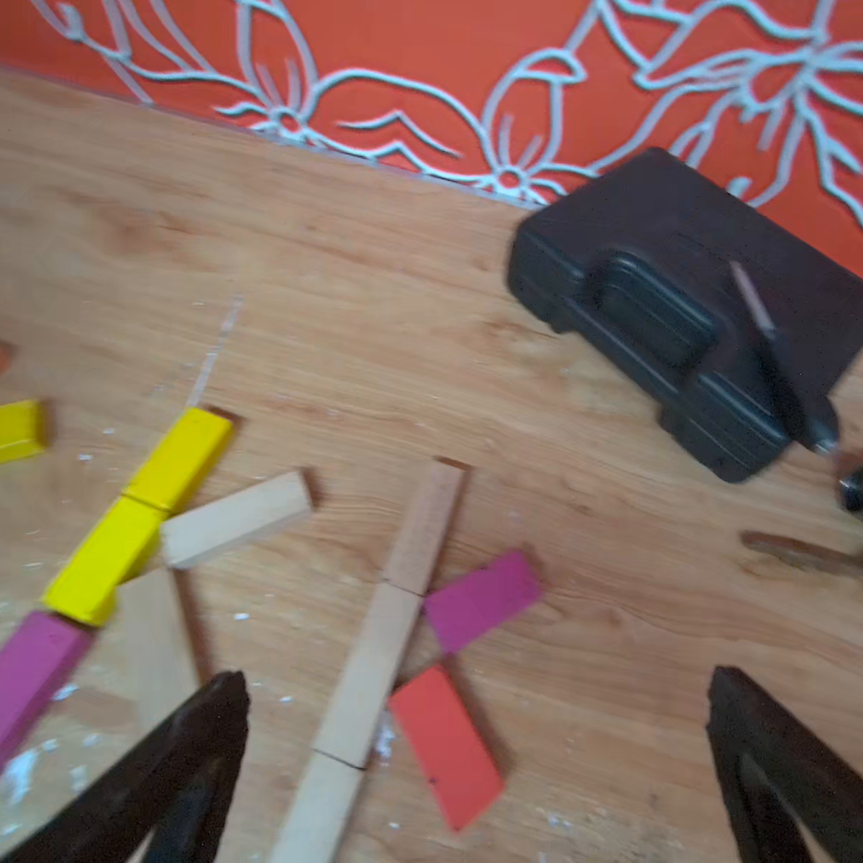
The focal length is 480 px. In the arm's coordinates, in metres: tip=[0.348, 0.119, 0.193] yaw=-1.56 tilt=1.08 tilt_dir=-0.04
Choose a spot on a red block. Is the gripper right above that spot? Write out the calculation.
Red block: pixel (429, 711)
Going straight down, the gripper lands at: (449, 750)
Offset right in the image ≈ -0.010 m
Offset up in the image ≈ 0.014 m
Image right, in the arm's axes = (cos(yaw), sin(yaw)) = (cos(-1.56), sin(-1.56)) = (0.011, -1.000)
Image up, in the arm's axes = (-sin(yaw), cos(yaw)) = (1.000, 0.011)
Move = offset right × image right + offset up × image up = -0.010 × (0.011, -1.000) + 0.014 × (1.000, 0.011) = (0.014, 0.010) m
Target = tip + move = (0.348, 0.119) + (0.014, 0.010) = (0.362, 0.129) m
Length of the move = √(0.014² + 0.010²) = 0.017 m
Lined up (within 0.02 m)? 0.017 < 0.02, so yes
